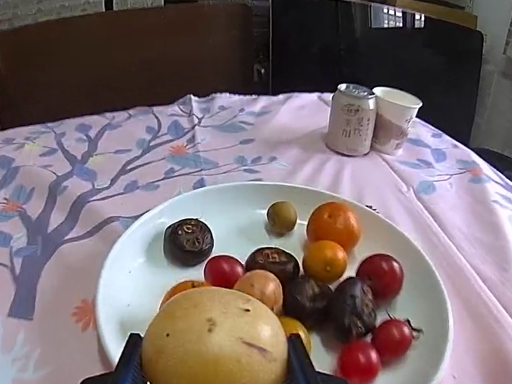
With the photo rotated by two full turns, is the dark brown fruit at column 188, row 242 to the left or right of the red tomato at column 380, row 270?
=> Left
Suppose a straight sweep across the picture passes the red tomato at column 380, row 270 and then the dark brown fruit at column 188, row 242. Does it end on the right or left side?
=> Left
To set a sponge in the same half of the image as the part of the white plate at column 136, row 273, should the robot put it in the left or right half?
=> Left
